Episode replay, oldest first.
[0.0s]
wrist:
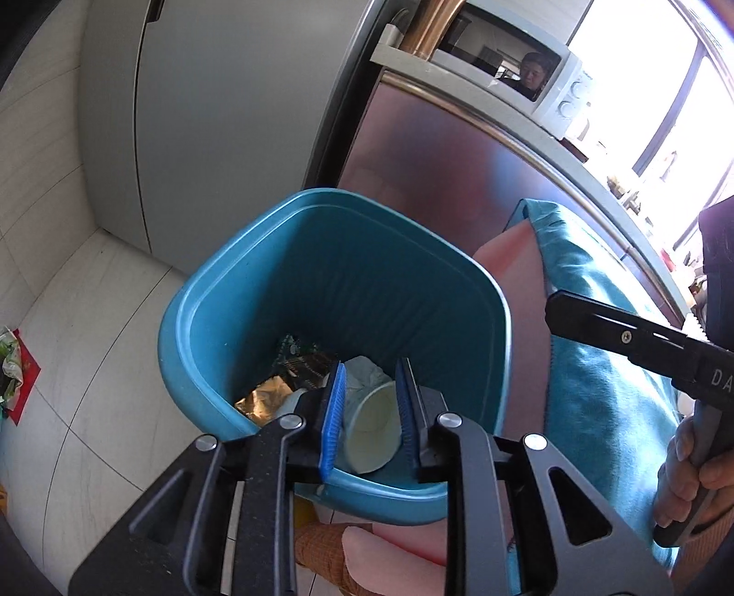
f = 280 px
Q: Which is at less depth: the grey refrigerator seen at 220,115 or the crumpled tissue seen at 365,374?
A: The crumpled tissue.
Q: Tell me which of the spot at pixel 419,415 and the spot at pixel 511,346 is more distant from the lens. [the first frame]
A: The spot at pixel 511,346.
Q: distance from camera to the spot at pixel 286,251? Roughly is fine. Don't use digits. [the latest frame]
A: Twenty-three centimetres.
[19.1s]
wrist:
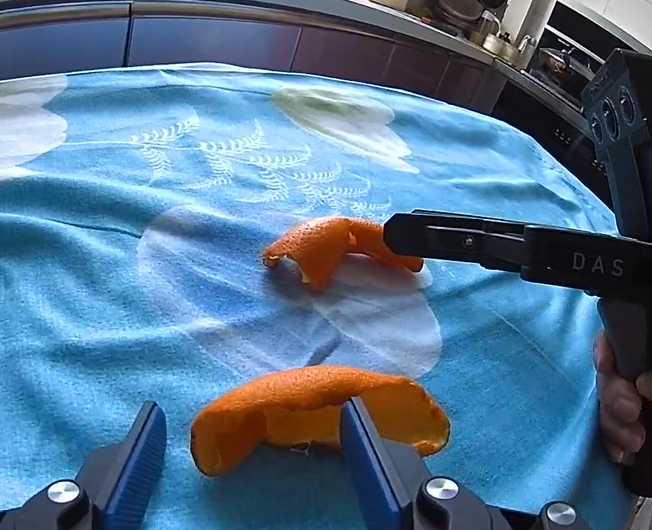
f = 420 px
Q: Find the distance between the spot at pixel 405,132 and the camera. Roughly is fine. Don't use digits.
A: Forty centimetres.
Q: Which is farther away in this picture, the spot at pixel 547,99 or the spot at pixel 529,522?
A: The spot at pixel 547,99.
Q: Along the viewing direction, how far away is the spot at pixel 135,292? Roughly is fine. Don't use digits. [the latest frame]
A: Fifteen centimetres.
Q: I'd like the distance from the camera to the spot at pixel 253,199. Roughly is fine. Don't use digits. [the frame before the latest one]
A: Fifty-six centimetres.
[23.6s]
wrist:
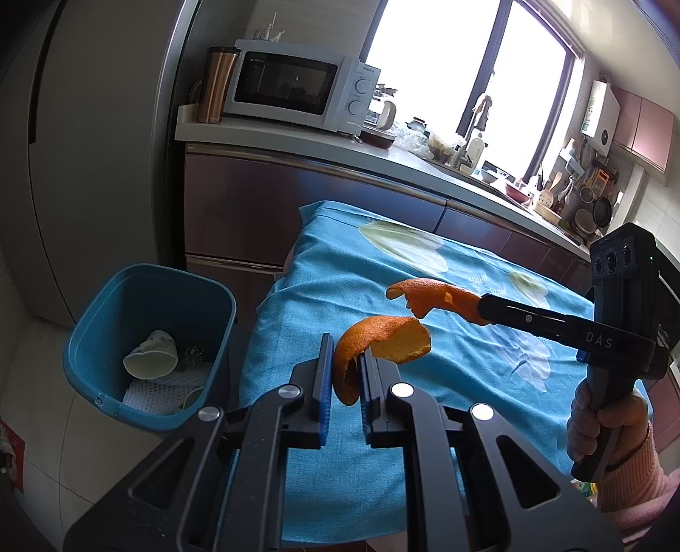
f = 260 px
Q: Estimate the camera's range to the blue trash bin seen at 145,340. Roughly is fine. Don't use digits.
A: Thirty-two centimetres.
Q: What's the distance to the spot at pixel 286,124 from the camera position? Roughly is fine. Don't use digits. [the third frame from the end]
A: Forty-two centimetres.
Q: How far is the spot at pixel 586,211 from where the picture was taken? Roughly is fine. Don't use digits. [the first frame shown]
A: Forty-seven centimetres.
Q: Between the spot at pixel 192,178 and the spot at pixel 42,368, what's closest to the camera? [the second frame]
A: The spot at pixel 42,368.
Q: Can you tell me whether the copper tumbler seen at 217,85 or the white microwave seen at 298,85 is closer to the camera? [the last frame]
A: The copper tumbler.
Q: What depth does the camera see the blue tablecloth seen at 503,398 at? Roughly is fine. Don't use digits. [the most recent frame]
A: Twenty-one centimetres.
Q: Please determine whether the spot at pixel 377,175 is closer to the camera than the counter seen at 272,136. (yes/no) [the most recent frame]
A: No.
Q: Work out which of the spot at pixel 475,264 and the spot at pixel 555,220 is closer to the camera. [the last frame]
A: The spot at pixel 475,264.
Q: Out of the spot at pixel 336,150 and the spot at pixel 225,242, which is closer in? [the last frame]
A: The spot at pixel 336,150.
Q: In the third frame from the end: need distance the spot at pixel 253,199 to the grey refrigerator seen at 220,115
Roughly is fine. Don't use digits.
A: Twenty-one centimetres.
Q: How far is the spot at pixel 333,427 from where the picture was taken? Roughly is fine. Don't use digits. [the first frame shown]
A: Eight centimetres.
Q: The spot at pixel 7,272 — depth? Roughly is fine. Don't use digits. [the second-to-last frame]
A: Thirteen centimetres.
